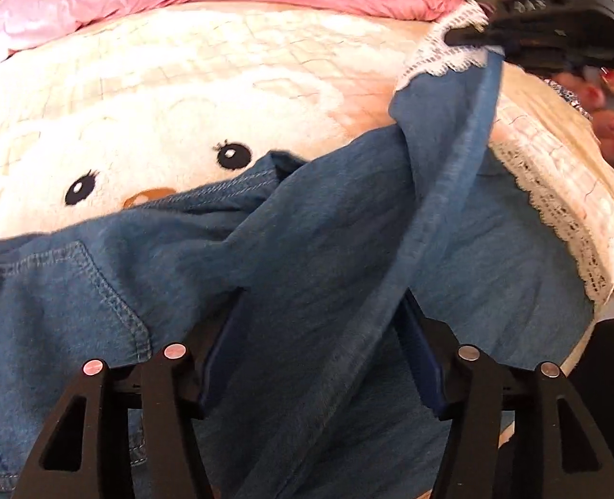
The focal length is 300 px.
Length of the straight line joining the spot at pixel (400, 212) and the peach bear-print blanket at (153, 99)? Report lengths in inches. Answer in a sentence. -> distance from the spot at pixel (400, 212) to the peach bear-print blanket at (153, 99) is roughly 9.4 in
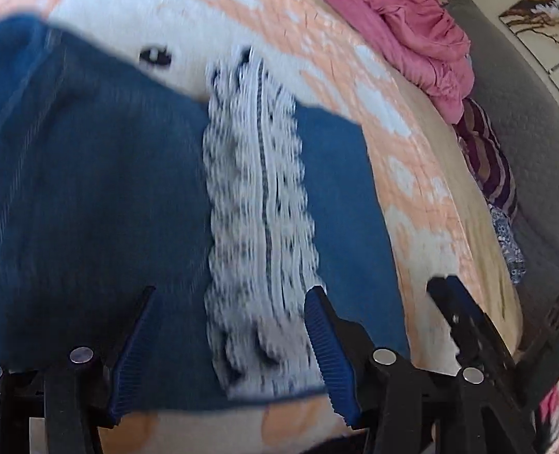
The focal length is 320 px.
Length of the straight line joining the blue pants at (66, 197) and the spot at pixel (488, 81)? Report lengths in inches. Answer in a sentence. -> distance from the blue pants at (66, 197) to the spot at pixel (488, 81) is roughly 74.8 in
